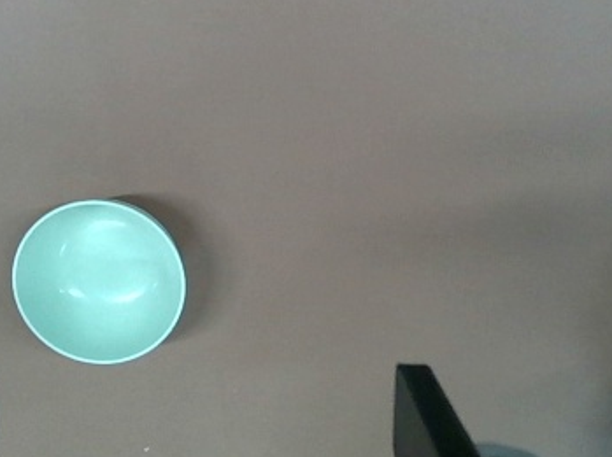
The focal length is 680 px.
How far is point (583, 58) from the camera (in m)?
0.545
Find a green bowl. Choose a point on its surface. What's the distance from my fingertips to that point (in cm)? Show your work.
Where the fingertips would meet: at (201, 379), depth ≈ 16.4 cm
Green bowl: at (99, 286), depth ≈ 57.9 cm
Forward = object depth - fingertip depth = 57.9 - 16.4 = 41.5 cm
Right of the fingertips ≈ -11.5 cm
Down from the fingertips ≈ 7.2 cm
Straight-line distance = √(forward² + right² + down²) = √(41.5² + (-11.5)² + 7.2²) = 43.7 cm
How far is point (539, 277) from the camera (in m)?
0.578
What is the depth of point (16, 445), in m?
0.616
